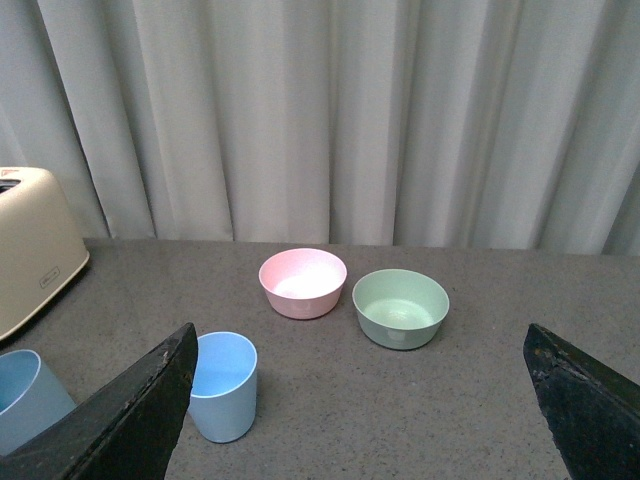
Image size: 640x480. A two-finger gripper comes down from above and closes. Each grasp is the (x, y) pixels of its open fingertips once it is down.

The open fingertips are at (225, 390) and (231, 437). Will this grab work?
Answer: Yes

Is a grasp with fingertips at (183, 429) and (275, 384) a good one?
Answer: Yes

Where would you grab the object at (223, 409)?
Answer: [[188, 420], [268, 399]]

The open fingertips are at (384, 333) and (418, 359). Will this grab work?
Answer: No

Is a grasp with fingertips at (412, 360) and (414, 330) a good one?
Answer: Yes

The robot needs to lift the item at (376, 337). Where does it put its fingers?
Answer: [[411, 365], [412, 327]]

